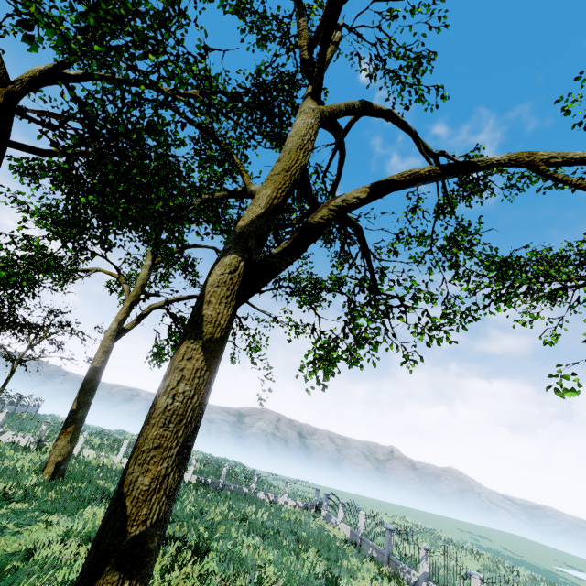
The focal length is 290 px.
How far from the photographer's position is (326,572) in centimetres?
1427

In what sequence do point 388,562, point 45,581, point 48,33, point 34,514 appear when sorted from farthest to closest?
point 388,562, point 34,514, point 45,581, point 48,33

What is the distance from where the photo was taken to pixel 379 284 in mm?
10055

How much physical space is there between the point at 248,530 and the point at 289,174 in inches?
777

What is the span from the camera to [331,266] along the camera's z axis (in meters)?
10.3

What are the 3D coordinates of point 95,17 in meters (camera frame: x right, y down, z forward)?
(-5.02, -7.00, 7.45)

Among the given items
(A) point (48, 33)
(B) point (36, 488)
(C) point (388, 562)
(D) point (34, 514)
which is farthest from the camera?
(C) point (388, 562)

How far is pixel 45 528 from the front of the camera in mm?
11844

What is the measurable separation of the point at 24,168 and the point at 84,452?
75.3 ft

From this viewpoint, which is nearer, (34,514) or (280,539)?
(34,514)

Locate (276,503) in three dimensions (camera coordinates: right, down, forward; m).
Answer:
(-1.58, 19.60, 27.33)

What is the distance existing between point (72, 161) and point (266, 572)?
1952cm

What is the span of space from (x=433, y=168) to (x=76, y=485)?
23.9m

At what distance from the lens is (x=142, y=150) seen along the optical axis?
798 centimetres

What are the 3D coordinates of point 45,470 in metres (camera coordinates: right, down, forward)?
(-14.66, 10.49, 17.34)

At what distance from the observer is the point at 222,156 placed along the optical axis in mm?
12531

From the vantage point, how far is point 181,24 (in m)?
10.3

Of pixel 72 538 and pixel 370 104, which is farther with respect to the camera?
pixel 72 538

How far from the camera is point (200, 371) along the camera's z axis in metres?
4.49

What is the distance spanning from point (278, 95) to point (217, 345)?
14257 mm

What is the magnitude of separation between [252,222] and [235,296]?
4.76ft

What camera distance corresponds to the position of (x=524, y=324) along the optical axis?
821 inches

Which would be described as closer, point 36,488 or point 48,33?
point 48,33
